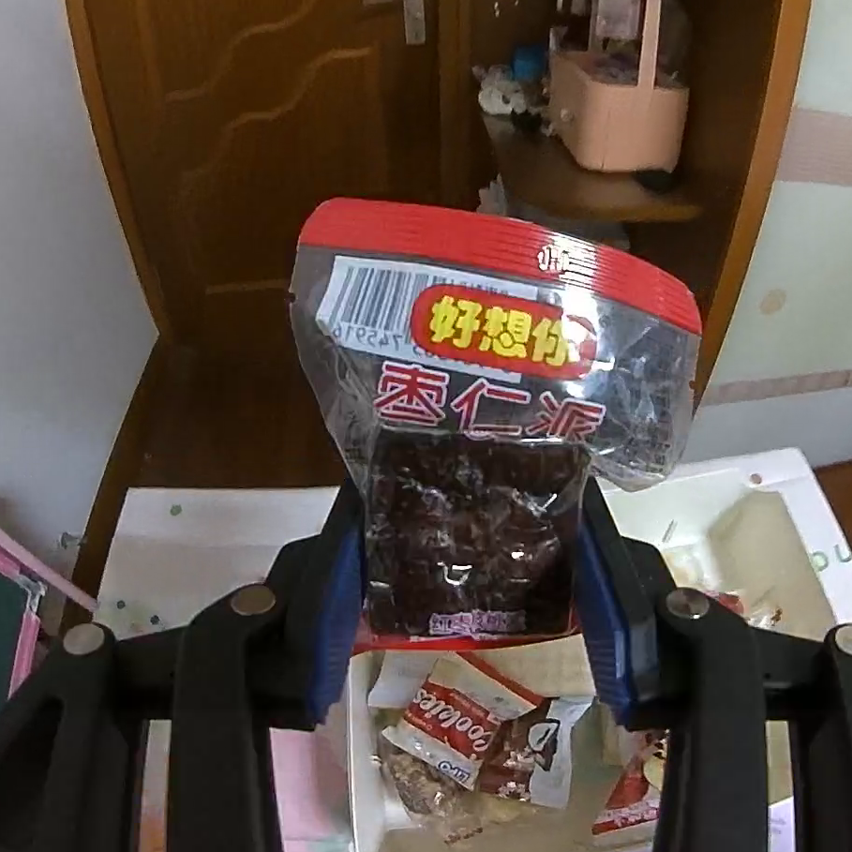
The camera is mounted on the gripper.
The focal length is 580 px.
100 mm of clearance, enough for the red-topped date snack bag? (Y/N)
Y.

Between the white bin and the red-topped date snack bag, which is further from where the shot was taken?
white bin

